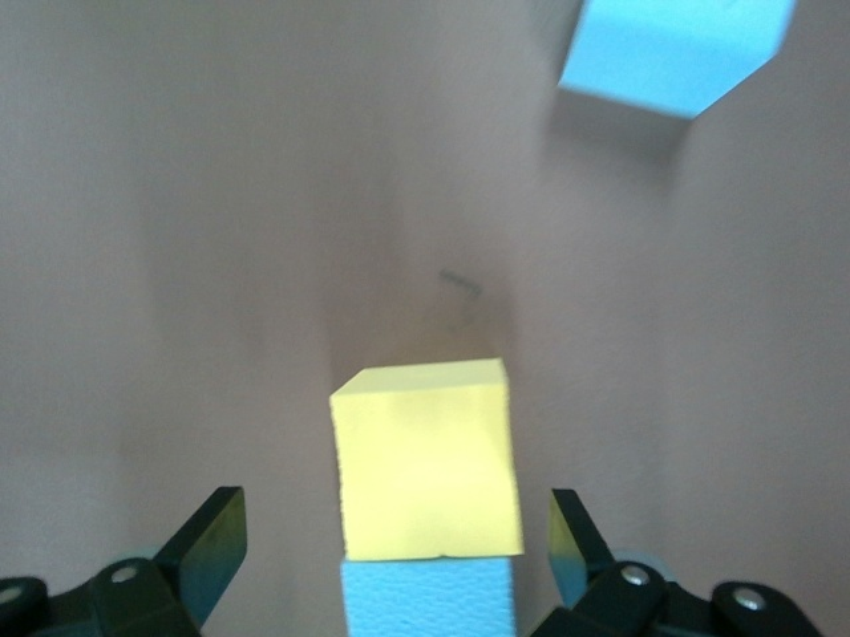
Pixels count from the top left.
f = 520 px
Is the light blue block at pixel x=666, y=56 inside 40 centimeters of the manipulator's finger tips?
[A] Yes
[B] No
A
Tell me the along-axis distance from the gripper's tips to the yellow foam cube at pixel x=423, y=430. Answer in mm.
13 millimeters
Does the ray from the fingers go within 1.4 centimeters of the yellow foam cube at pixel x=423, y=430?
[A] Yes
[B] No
B
